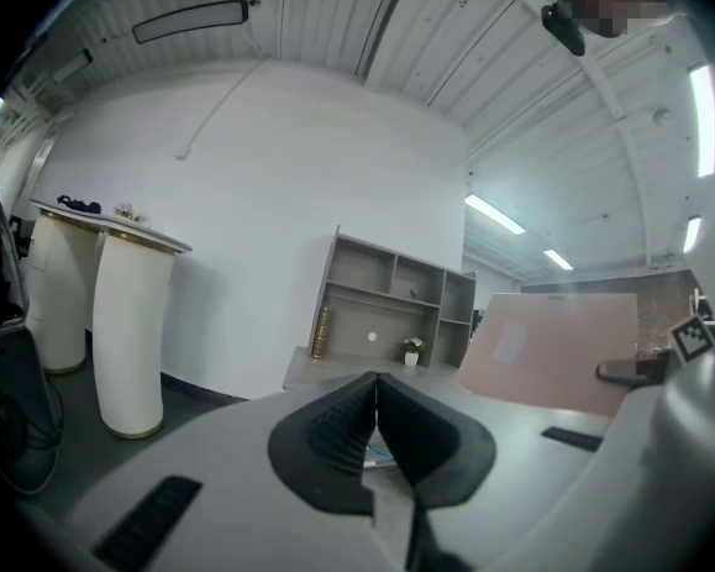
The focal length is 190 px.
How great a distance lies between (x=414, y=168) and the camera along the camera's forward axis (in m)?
1.131

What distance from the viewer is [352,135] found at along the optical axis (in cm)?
104.2

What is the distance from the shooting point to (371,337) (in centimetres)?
96.1

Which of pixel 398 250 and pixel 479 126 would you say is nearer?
pixel 398 250

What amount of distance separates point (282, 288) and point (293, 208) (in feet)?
1.401

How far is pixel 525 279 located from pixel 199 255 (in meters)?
6.393

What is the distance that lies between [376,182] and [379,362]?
1.030m

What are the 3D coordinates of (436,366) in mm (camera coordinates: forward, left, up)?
(943, -438, -454)

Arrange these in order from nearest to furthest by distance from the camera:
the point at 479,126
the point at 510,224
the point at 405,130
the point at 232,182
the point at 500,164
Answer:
the point at 232,182 < the point at 405,130 < the point at 479,126 < the point at 500,164 < the point at 510,224

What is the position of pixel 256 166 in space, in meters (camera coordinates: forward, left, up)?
(0.892, 0.586, 0.677)

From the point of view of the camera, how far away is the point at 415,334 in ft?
3.355

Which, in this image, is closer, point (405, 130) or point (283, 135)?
point (283, 135)

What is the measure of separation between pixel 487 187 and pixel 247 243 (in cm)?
281.8

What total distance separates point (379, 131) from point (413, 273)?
104.6 cm

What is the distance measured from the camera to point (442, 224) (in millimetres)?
1145

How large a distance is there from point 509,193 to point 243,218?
9.998 ft

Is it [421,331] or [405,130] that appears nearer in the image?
[421,331]

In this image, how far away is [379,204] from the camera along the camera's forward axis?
104.6 cm

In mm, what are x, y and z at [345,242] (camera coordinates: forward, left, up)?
(889, 61, 210)

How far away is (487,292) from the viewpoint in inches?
167.86

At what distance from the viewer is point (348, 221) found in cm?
99.3

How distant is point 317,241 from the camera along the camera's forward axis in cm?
94.8

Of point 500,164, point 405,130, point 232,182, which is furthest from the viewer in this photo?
point 500,164
